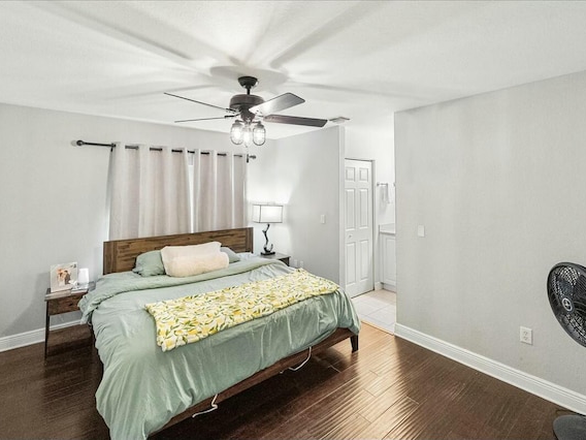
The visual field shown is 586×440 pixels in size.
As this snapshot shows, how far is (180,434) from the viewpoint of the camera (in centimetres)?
193

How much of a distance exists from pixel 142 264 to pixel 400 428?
2887mm

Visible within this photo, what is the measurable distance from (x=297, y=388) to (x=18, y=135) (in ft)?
12.2

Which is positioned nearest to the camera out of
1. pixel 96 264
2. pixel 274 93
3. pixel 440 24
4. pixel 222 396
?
pixel 440 24

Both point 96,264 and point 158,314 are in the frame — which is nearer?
point 158,314

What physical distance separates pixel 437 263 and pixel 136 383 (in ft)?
9.02

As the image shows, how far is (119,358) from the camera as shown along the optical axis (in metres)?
1.71

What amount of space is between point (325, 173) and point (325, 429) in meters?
2.96

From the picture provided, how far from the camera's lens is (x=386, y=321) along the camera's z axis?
3.66 m

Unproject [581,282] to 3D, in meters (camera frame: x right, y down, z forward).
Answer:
(1.70, 0.37, 1.71)

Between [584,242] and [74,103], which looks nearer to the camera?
[584,242]

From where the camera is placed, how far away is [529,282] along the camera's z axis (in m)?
2.38

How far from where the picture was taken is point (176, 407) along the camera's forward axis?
173 cm

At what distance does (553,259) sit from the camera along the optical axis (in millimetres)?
2251

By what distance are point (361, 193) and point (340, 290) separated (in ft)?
6.93

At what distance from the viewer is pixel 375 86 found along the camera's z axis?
2.44 m

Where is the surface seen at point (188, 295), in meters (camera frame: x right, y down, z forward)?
(-0.92, 0.67, 2.57)

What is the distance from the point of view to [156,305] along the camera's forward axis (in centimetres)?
226

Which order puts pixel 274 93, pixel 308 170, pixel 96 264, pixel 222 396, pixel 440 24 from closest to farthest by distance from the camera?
pixel 440 24 < pixel 222 396 < pixel 274 93 < pixel 96 264 < pixel 308 170

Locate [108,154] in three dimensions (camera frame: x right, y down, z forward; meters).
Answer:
(-2.21, -0.79, 3.51)

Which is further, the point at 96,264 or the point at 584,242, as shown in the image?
the point at 96,264

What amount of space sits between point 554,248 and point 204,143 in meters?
4.03

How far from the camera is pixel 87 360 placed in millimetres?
2800
